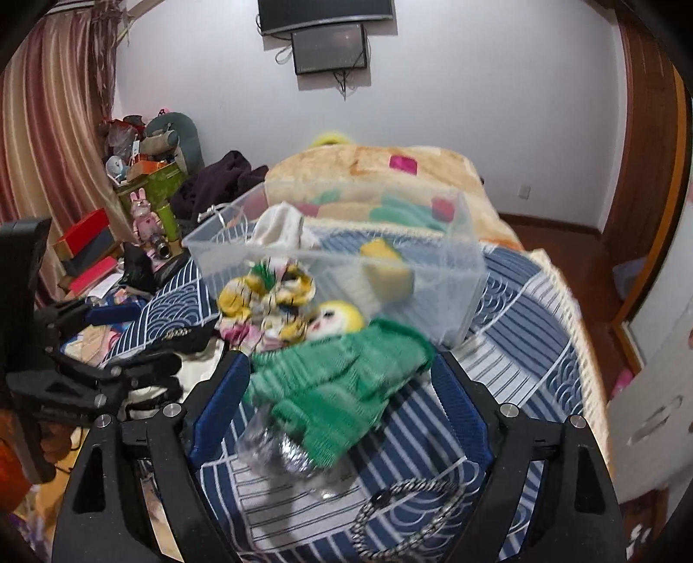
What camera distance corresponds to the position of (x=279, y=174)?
0.772 metres

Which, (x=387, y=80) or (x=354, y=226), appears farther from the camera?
(x=387, y=80)

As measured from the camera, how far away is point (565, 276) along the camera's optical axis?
111.3cm

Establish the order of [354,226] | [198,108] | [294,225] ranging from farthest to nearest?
1. [198,108]
2. [354,226]
3. [294,225]

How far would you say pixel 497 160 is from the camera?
1.294 metres

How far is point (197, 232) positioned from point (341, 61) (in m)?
1.378

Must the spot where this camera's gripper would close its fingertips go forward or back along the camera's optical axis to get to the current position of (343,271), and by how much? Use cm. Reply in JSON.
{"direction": "forward", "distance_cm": 5.1}

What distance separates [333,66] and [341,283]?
143.5cm

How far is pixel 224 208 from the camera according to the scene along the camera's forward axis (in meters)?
0.267

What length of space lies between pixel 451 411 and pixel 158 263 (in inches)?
39.14

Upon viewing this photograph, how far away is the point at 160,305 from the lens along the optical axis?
0.262m

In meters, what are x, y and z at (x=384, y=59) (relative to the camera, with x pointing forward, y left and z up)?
(1.032, -0.247, 1.224)

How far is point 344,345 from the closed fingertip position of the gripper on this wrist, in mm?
26

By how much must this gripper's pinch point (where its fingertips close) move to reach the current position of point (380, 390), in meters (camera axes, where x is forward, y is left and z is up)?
(0.012, -0.022, -0.021)

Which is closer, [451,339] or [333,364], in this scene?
[333,364]

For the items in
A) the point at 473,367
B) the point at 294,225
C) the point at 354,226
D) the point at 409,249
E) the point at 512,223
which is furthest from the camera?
the point at 512,223

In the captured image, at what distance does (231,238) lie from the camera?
0.274m

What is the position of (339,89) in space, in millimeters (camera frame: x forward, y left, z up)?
(1187, -5, 1101)

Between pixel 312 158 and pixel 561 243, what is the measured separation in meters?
1.700

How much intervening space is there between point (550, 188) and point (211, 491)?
2.083 metres

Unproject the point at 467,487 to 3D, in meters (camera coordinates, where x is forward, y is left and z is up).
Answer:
(0.114, -0.077, -0.120)

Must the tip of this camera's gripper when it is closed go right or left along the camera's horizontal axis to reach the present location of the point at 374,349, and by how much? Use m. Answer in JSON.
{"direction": "right", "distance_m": 0.021}

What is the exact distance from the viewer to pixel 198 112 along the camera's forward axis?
1303mm

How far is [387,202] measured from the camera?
11.80 inches

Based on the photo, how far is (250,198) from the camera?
0.995 ft

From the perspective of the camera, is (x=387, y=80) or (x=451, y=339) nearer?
(x=451, y=339)

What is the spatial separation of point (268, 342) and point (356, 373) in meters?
0.067
